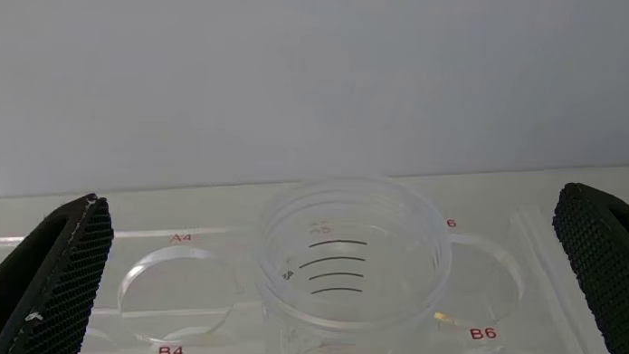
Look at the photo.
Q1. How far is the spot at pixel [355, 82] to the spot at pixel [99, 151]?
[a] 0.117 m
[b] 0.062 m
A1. a

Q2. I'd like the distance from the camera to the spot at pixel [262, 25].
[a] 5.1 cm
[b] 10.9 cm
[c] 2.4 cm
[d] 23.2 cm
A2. d

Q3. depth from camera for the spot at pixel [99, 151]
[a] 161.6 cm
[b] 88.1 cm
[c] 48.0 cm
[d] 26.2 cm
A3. d

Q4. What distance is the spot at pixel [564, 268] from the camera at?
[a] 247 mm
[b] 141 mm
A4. a

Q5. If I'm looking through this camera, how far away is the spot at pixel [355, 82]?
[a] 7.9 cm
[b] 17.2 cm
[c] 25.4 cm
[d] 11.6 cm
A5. c

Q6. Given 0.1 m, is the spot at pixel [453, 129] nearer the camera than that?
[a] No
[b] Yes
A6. a

